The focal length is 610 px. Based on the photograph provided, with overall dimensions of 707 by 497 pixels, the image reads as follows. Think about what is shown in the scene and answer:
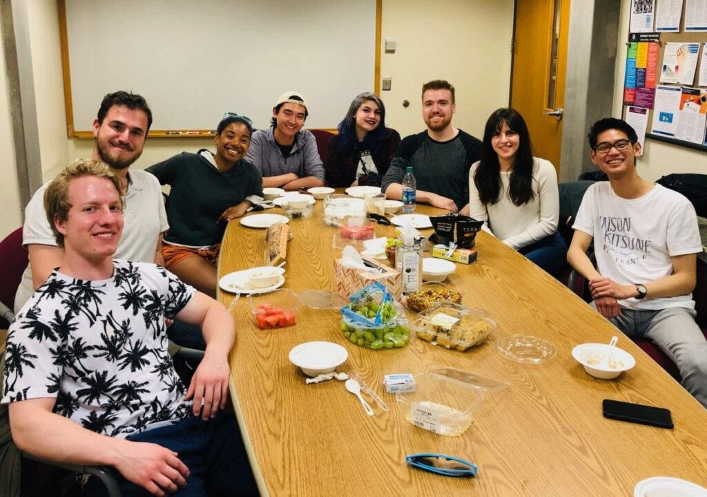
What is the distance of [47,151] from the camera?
459cm

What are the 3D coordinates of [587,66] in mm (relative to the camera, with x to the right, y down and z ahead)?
(1598, -1246, 4191)

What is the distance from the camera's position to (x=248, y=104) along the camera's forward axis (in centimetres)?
536

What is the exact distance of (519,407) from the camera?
130cm

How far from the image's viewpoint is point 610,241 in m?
2.41

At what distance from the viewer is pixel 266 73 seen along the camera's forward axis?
534cm

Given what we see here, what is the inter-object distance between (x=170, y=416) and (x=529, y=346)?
3.01 ft

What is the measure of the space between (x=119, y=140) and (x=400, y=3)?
12.7ft

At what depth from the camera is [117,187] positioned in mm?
1544

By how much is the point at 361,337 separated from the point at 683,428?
746 millimetres

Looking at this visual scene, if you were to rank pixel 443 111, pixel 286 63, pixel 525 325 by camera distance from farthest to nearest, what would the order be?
pixel 286 63 → pixel 443 111 → pixel 525 325

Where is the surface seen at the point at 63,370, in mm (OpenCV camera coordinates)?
(-647, 273, 1370)

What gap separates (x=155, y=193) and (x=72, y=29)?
3.32 m

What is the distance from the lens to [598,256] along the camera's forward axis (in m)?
2.46

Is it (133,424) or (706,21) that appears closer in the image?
(133,424)

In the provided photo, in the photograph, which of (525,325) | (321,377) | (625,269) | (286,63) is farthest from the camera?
(286,63)

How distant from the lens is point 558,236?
3.00m

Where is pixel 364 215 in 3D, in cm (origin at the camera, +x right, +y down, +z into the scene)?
(5, -16, 288)

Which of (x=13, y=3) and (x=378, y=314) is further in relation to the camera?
(x=13, y=3)

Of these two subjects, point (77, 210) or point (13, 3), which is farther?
point (13, 3)

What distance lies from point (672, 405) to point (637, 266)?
43.9 inches

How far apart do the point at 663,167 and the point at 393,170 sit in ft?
5.43

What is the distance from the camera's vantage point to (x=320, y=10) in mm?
5312
